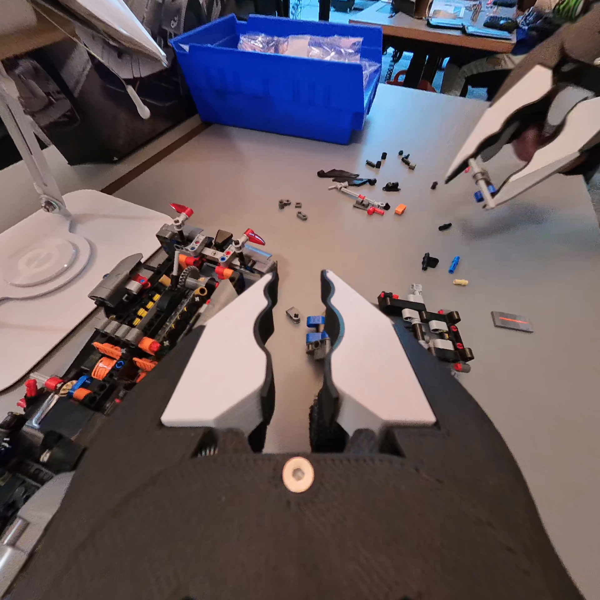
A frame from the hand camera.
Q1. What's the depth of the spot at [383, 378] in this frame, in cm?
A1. 7.3cm.

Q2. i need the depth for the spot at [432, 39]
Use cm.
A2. 115.1cm.

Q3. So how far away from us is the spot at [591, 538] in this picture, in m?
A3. 0.152m.

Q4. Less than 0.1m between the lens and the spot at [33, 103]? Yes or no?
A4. No.

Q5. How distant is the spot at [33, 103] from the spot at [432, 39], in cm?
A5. 157.7cm.

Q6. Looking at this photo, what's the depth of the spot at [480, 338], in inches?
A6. 8.8in.

